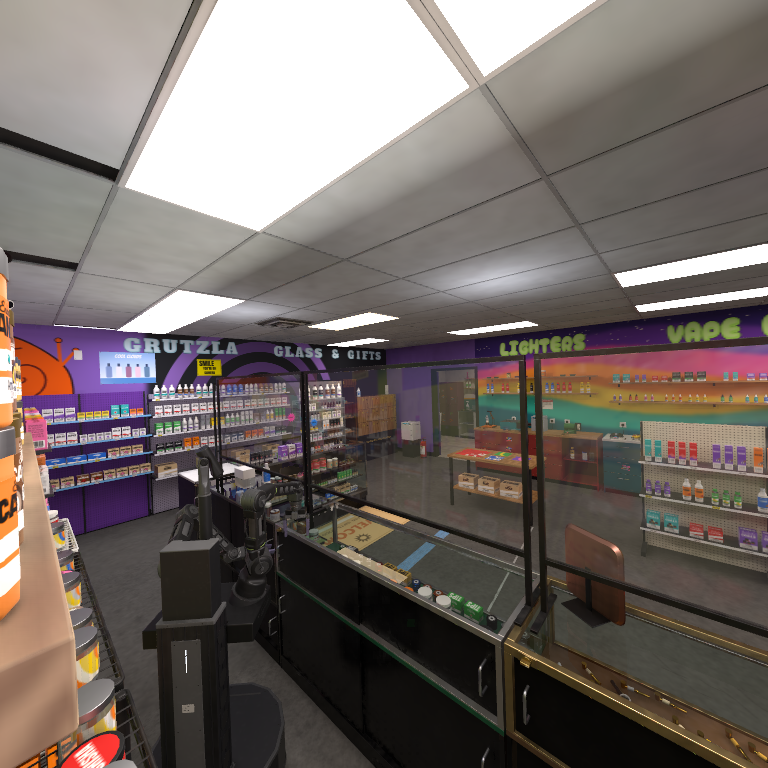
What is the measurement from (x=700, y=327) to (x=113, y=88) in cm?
656.3

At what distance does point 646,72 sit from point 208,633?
2.371 m

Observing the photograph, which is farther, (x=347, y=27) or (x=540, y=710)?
(x=540, y=710)

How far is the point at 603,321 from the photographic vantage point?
5.310 metres

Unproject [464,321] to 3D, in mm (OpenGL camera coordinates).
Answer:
(1200, 932, -4855)

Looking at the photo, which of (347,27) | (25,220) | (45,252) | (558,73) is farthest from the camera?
(45,252)

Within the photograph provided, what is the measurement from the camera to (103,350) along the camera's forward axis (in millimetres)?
4467

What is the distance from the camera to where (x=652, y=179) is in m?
1.413

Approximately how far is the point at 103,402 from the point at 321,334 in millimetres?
3206

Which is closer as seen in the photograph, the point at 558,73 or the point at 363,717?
the point at 558,73

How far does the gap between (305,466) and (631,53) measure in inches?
93.78

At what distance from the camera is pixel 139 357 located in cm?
476.3

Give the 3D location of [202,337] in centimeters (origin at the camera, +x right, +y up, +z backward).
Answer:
(-301.0, 77.1, -540.3)

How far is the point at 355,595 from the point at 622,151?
225.9 centimetres

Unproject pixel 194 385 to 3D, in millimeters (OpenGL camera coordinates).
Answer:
(-3084, -24, -5301)

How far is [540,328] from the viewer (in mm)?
5868

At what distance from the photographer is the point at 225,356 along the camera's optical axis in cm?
567.3

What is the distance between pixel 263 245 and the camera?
195.1 cm

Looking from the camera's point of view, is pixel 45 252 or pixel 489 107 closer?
pixel 489 107

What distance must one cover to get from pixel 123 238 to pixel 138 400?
148.80 inches

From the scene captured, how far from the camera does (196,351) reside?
5332mm

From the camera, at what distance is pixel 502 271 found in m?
2.590

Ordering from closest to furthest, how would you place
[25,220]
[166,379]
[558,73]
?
[558,73], [25,220], [166,379]
